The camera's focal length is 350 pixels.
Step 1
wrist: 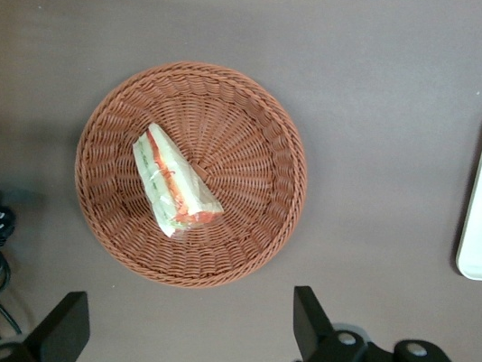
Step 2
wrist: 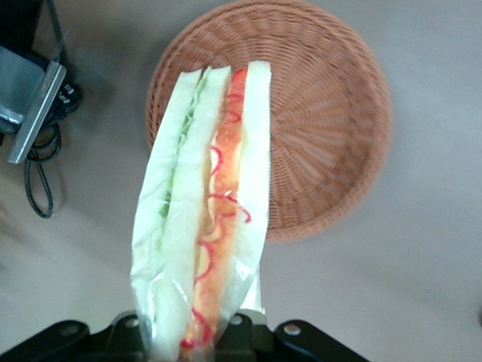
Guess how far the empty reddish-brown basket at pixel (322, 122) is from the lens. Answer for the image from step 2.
Around 44.0 cm.
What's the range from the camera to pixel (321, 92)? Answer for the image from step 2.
Around 43.0 cm.
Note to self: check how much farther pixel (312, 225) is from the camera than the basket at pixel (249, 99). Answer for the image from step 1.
Around 8.8 cm.
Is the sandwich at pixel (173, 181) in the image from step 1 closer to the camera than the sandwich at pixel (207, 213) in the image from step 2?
Nope.
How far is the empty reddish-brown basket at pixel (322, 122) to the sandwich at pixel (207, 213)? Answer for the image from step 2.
Around 34.8 cm.
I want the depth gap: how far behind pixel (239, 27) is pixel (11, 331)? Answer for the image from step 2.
Around 27.7 cm.
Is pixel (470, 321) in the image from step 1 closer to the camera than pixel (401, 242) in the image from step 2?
Nope.
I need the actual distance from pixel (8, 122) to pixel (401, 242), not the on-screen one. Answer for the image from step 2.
Around 57.5 cm.
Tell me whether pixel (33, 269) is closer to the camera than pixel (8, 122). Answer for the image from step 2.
Nope.
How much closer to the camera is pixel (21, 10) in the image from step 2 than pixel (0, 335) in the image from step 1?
9.9 cm.
